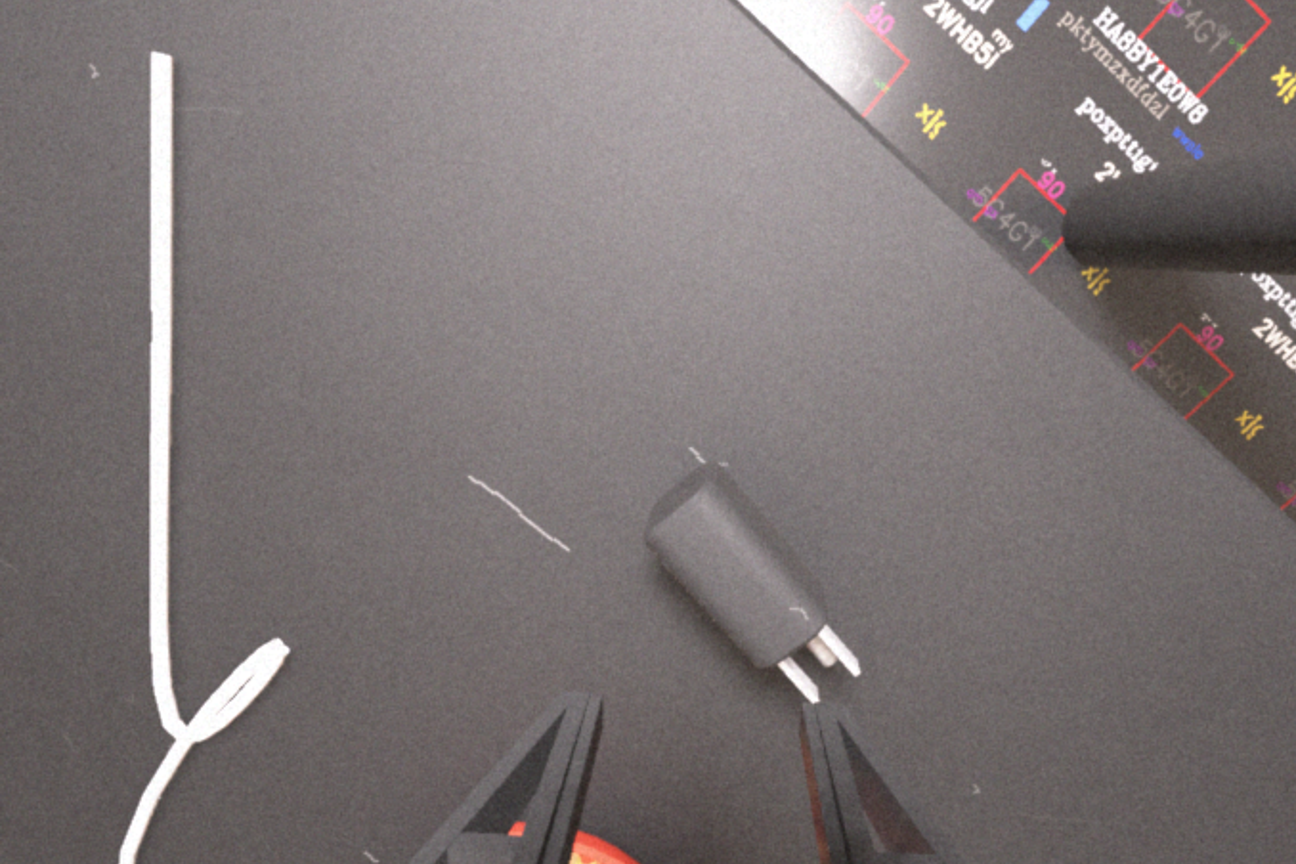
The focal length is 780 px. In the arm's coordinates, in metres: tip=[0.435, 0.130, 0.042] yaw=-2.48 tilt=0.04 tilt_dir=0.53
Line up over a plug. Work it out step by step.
Plug: pixel (744, 574)
Spot straight below the gripper: (720, 520)
Error right in the image ≈ 0.005 m
Error up in the image ≈ -0.013 m
Image right, in the arm's axes = (cos(yaw), sin(yaw)) = (cos(-2.48), sin(-2.48)) = (-0.789, -0.614)
Image up, in the arm's axes = (-sin(yaw), cos(yaw)) = (0.614, -0.789)
Move = error right * image right + error up * image up = 0.005 * (-0.789, -0.614) + (-0.013) * (0.614, -0.789) = (-0.012, 0.007) m
Target = tip + move = (0.435, 0.130) + (-0.012, 0.007) = (0.423, 0.137) m
Length of the move = sqrt((-0.012)^2 + 0.007^2) = 0.014 m
Lined up before the move (within 0.02 m)? 0.014 < 0.02, so yes
